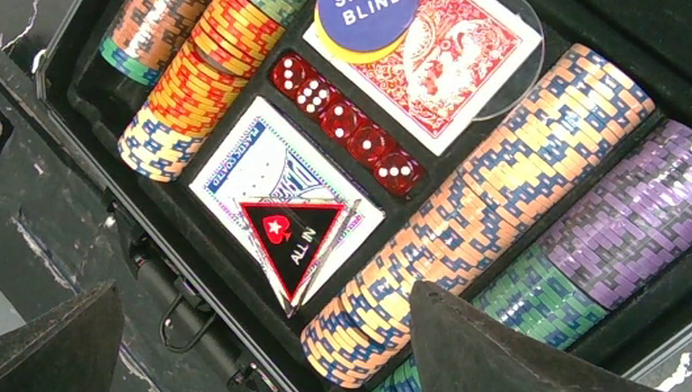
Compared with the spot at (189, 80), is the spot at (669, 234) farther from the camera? no
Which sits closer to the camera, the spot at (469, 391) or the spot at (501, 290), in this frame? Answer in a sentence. When the spot at (469, 391) and the spot at (501, 290) are compared by distance to the camera, the closer is the spot at (469, 391).
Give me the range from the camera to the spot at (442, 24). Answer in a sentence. From the look of it, the spot at (442, 24) is 25.9 centimeters from the camera.
